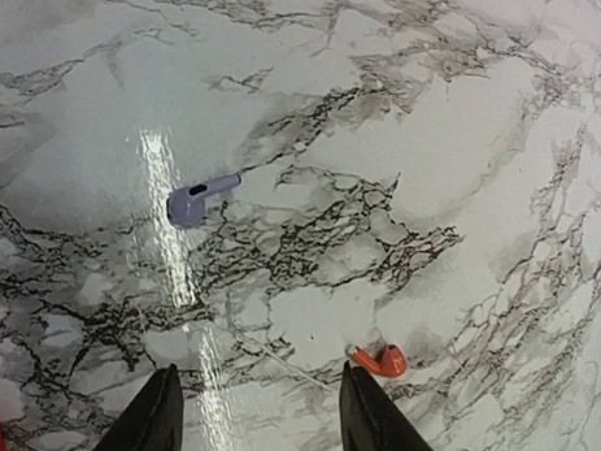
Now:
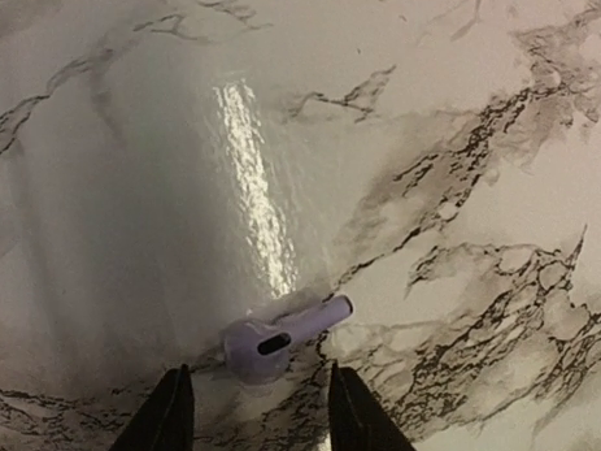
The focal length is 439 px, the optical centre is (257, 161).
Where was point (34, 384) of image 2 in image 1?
[48, 224]
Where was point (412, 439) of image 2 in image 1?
[282, 288]
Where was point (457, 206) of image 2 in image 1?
[306, 145]
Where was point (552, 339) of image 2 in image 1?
[378, 241]
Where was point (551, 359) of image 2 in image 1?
[379, 254]
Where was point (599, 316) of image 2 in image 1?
[416, 235]
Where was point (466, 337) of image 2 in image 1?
[314, 223]
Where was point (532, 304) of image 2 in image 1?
[360, 213]
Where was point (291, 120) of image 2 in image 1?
[213, 88]
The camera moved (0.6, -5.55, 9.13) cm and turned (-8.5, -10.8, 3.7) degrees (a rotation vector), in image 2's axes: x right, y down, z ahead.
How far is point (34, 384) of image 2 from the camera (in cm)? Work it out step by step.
Match in image 1: (48, 224)
Lens distortion: too large to triangulate
Estimated depth ≈ 9.8 cm
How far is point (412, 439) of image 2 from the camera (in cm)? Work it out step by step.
Match in image 1: (282, 288)
Lens distortion: too large to triangulate
Estimated depth ≈ 10.8 cm
